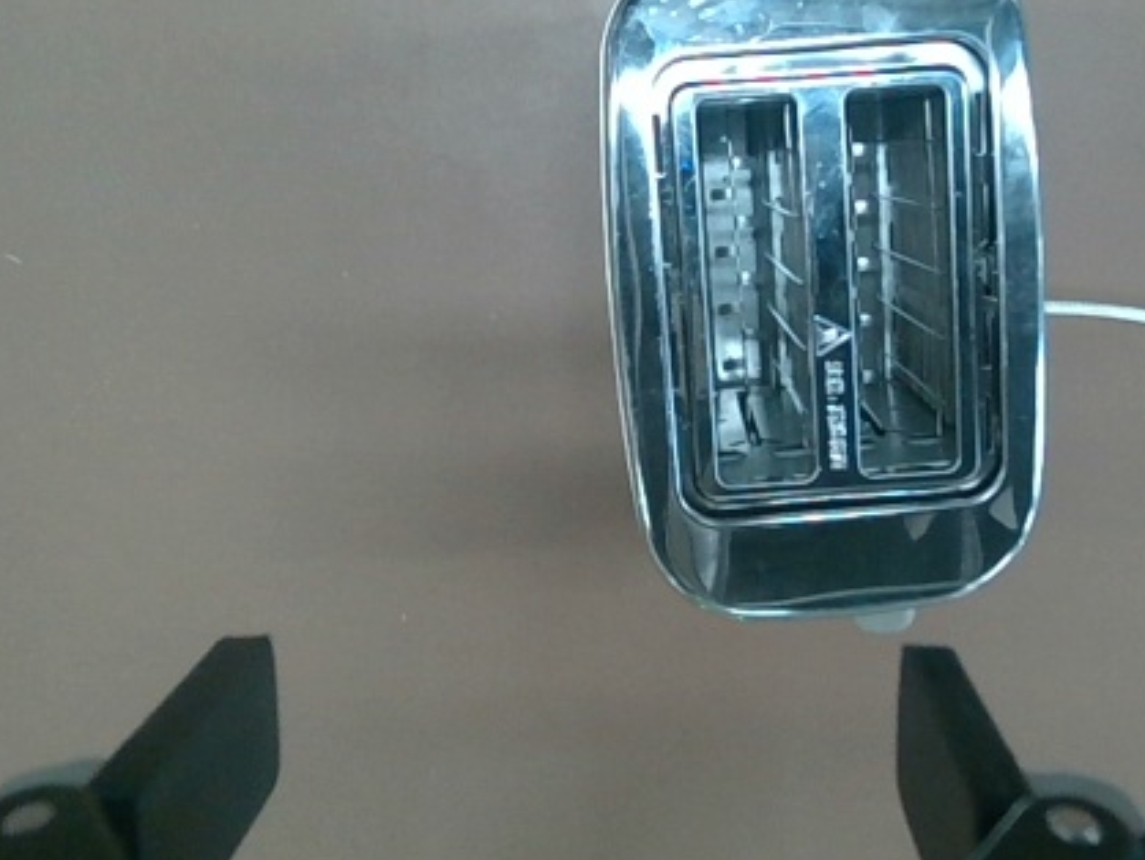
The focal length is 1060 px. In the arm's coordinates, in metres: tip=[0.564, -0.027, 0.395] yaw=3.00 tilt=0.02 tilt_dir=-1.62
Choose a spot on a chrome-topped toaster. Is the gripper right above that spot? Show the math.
Chrome-topped toaster: pixel (825, 267)
Spot straight below the gripper: (632, 390)
Gap right in the image: about 0.069 m
Gap up in the image: about 0.044 m
Image right, in the arm's axes = (cos(yaw), sin(yaw)) = (cos(3.00), sin(3.00)) = (-0.990, 0.141)
Image up, in the arm's axes = (-sin(yaw), cos(yaw)) = (-0.141, -0.990)
Move = gap right * image right + gap up * image up = 0.069 * (-0.990, 0.141) + 0.044 * (-0.141, -0.990) = (-0.075, -0.034) m
New position = tip + move = (0.564, -0.027) + (-0.075, -0.034) = (0.489, -0.061) m
Distance to move = sqrt((-0.075)^2 + (-0.034)^2) = 0.082 m
Lined up (within 0.02 m)? 0.082 >= 0.02, so no
